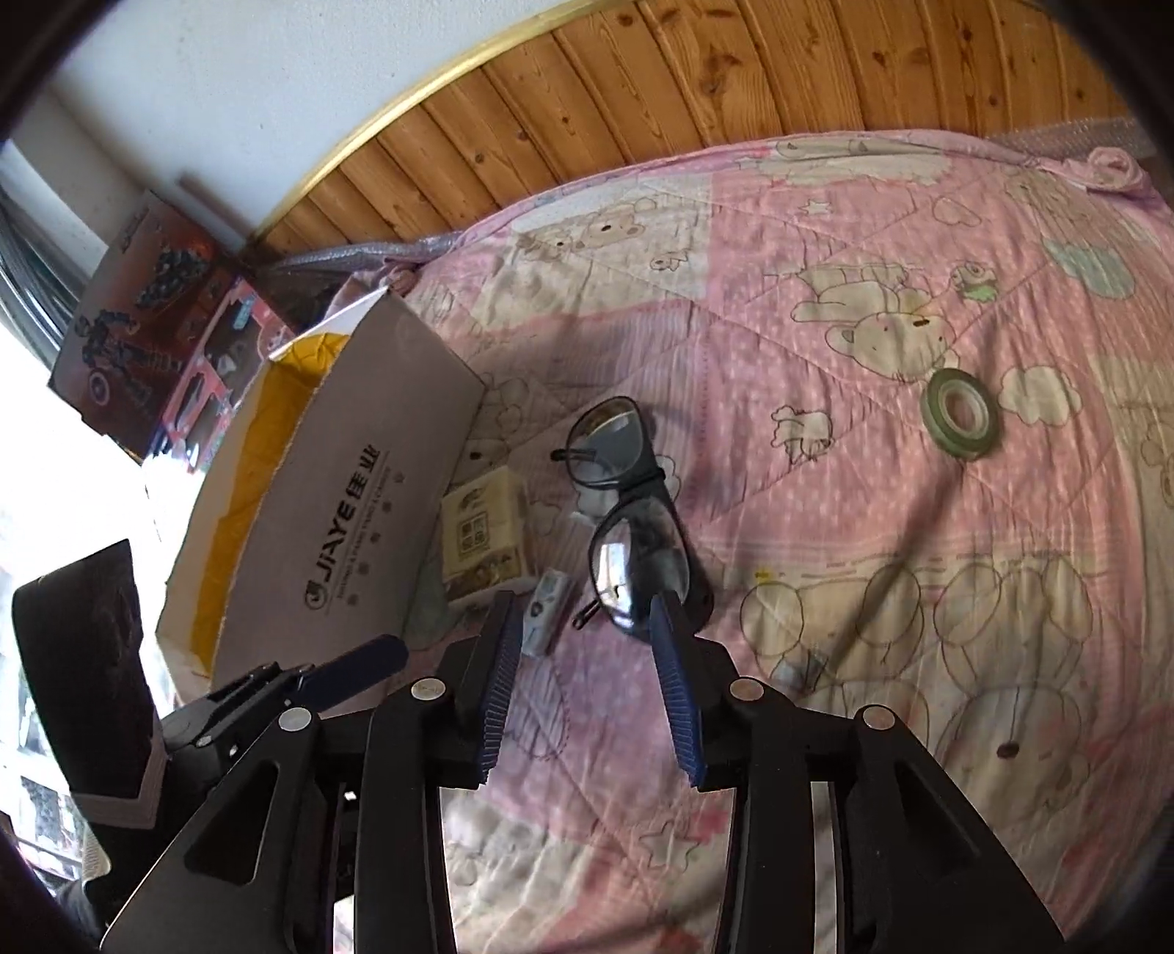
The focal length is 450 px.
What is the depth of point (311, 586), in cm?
22.0
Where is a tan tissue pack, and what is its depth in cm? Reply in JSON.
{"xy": [483, 543], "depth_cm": 24.8}
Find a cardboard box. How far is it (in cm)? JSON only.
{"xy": [352, 500], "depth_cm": 24.7}
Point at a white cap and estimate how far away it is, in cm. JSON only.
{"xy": [547, 605], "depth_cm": 22.9}
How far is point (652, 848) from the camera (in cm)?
15.3
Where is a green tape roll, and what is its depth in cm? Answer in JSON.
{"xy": [962, 410], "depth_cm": 16.9}
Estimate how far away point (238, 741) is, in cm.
11.6
